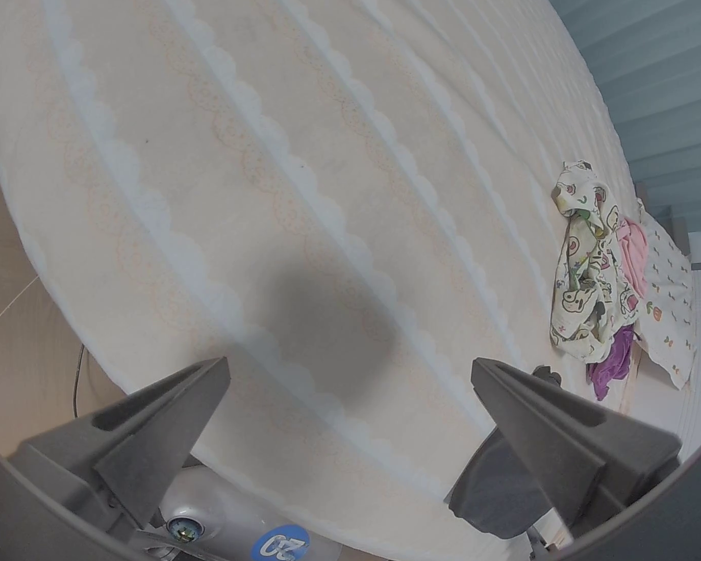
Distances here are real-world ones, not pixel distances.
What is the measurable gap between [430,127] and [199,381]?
8.69 inches

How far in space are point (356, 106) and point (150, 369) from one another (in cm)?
20.0

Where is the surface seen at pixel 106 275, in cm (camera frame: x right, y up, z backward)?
(-11.7, -0.2, -10.0)

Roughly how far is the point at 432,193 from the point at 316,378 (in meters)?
0.152

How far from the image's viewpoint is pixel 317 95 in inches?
5.60

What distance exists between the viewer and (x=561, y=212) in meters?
0.295

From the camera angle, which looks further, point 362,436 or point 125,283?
point 362,436

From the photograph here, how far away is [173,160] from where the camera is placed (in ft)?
0.357

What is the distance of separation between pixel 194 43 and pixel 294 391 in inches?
8.41

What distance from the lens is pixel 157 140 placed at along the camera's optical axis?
0.340ft

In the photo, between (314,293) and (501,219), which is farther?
(501,219)

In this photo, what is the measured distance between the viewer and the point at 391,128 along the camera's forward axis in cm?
16.9

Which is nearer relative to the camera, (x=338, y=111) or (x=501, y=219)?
(x=338, y=111)

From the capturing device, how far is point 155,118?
3.99 inches

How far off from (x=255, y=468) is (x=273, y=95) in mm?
226

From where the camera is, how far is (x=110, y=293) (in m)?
0.102

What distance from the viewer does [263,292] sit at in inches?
5.32

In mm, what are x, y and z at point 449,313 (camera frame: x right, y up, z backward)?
(77, -27, -201)

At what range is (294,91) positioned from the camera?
136 millimetres

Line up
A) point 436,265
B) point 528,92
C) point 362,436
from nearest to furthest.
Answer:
point 362,436 → point 436,265 → point 528,92

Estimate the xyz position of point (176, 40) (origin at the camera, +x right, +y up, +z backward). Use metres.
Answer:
(-0.105, 0.137, -0.098)

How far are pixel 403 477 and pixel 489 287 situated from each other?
0.570 feet

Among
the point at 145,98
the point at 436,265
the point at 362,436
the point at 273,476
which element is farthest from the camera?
the point at 436,265
